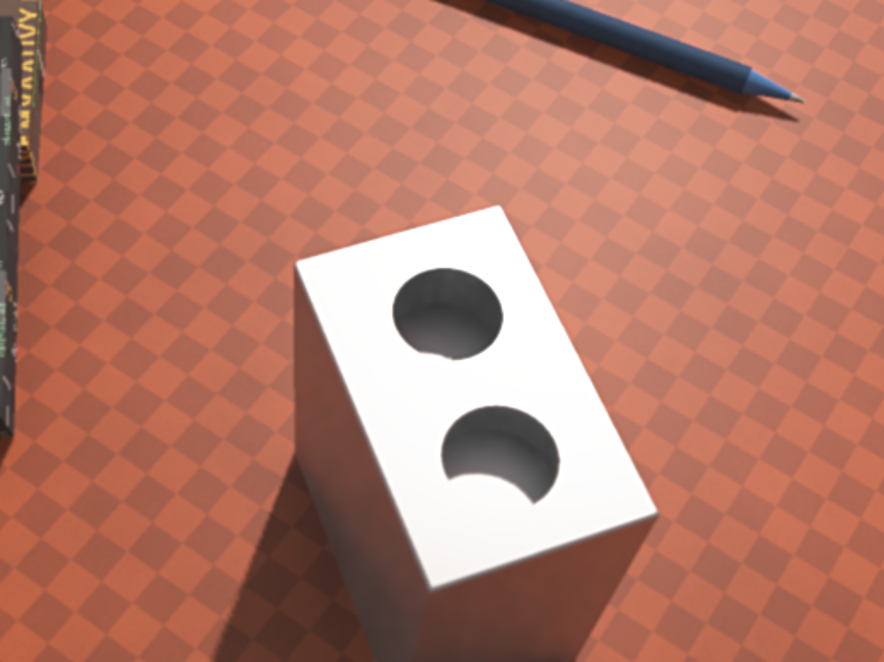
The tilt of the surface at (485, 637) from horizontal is 90 deg.
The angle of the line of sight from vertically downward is 33 deg.
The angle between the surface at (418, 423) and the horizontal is 0 deg.
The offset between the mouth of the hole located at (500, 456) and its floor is 0.009 metres.
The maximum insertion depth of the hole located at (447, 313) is 0.012 metres.
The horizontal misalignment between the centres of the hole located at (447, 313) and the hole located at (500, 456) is 0.029 metres.
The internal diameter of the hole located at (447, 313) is 0.020 metres.
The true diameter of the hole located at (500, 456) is 0.020 metres.
